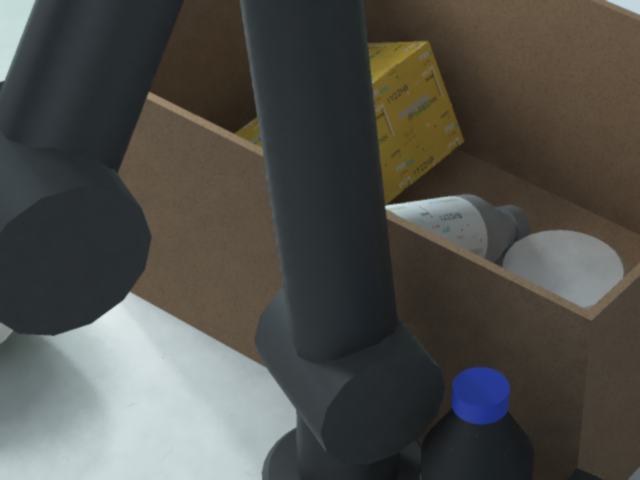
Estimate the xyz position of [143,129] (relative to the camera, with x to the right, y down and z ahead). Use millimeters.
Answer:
(-108, -68, 1440)

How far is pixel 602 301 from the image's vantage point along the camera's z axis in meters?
1.278

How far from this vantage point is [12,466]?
1421 mm

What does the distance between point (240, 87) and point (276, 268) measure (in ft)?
0.692

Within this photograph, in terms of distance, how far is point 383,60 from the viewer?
1.582 meters

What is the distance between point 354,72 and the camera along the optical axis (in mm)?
1150

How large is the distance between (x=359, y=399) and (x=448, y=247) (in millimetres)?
105

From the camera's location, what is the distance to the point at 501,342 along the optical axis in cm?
132.4

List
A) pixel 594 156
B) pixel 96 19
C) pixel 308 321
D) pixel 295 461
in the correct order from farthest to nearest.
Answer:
pixel 594 156, pixel 295 461, pixel 308 321, pixel 96 19

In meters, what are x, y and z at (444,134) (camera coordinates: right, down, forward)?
(0.085, -0.072, 1.599)

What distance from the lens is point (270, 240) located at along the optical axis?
141.5 cm

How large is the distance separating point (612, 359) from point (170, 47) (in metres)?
0.378

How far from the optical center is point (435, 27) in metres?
1.605

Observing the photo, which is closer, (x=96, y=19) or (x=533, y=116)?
(x=96, y=19)

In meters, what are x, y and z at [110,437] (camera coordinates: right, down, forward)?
(-0.128, 0.121, 1.440)

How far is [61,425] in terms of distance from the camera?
1448mm

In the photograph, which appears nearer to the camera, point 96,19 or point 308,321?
point 96,19

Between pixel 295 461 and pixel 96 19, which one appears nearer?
pixel 96 19

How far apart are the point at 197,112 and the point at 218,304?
0.495 ft

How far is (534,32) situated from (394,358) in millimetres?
360

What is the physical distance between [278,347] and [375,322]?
70mm

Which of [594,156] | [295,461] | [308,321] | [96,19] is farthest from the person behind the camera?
[594,156]

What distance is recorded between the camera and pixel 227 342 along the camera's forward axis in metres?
1.501
